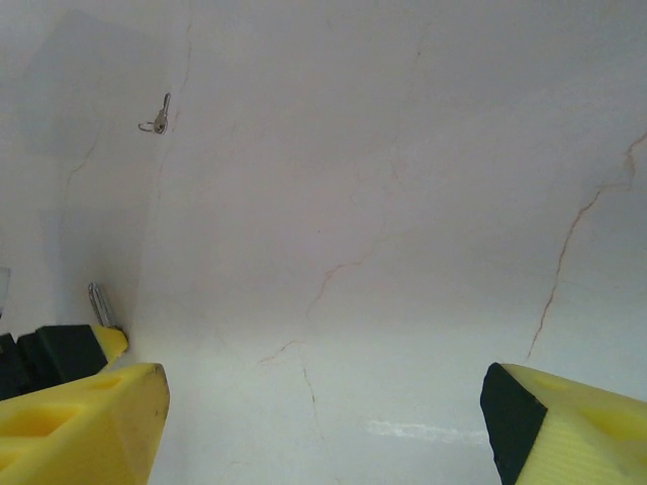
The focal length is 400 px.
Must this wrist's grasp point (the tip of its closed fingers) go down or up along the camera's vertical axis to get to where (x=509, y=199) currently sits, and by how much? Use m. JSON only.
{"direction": "up", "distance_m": 0.051}

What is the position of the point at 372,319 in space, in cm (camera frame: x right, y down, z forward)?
(2.6, 4.0, 20.4)

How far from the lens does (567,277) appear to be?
5.97 inches

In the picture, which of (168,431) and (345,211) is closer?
(345,211)

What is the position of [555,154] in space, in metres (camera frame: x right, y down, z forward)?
(0.089, -0.034, 0.150)

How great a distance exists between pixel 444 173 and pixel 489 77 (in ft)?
0.138

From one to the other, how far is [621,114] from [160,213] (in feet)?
0.934

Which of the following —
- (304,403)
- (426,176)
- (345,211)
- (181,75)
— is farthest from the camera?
(181,75)

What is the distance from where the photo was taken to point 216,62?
9.97 inches

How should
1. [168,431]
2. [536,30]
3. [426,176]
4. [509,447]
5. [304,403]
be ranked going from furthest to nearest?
[168,431], [304,403], [426,176], [536,30], [509,447]

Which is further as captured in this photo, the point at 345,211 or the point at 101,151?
the point at 101,151

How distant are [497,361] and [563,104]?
4.18 inches

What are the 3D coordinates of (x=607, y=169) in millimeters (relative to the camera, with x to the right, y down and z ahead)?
(103, -26, 141)

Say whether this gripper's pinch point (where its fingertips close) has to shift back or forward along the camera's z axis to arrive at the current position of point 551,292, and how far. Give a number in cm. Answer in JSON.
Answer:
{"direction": "forward", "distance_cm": 6.1}

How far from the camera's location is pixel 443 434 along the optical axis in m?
0.187

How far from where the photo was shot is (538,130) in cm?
15.3

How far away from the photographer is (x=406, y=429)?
0.650 feet

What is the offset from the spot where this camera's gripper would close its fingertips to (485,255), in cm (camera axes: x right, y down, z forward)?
(6.9, -2.8, 7.5)

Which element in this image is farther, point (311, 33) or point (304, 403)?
point (304, 403)

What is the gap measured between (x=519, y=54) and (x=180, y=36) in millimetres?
222

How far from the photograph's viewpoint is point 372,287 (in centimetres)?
20.2

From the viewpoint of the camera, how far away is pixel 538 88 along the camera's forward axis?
5.96 inches

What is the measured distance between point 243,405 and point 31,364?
0.154 m

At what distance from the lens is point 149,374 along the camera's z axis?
86mm

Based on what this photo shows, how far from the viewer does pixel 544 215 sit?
15.4cm

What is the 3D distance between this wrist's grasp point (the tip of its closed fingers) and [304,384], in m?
0.150

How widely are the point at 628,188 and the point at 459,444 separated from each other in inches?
5.07
